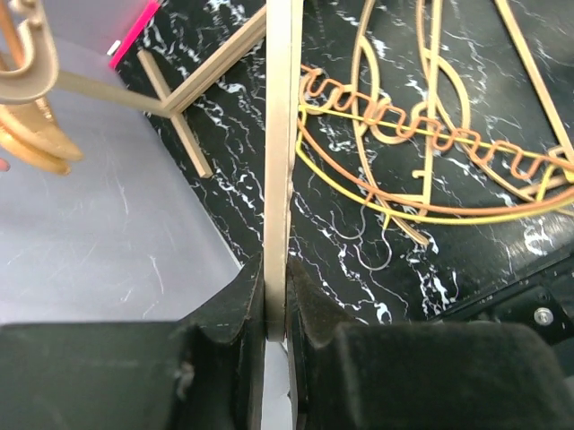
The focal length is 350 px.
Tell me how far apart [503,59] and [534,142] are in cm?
11.0

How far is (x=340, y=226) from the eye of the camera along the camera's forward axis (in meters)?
0.532

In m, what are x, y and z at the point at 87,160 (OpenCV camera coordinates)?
(-0.284, -0.083, 0.513)

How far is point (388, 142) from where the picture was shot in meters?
0.490

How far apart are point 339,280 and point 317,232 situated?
0.081m

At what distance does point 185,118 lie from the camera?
63.6 cm

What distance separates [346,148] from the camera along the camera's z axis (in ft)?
1.703

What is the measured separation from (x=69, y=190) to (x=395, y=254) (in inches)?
17.86

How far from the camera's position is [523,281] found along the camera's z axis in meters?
0.440

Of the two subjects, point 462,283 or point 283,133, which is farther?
point 462,283

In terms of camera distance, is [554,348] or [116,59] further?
[116,59]

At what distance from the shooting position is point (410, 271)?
1.622 ft

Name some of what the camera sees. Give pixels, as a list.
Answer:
- pale wood-tan hanger (282,134)

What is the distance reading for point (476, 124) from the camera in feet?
1.466

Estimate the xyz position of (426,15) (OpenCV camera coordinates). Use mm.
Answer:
(193, -267, 460)

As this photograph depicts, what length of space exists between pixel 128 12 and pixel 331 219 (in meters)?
0.545

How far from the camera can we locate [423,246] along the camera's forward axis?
0.483 meters
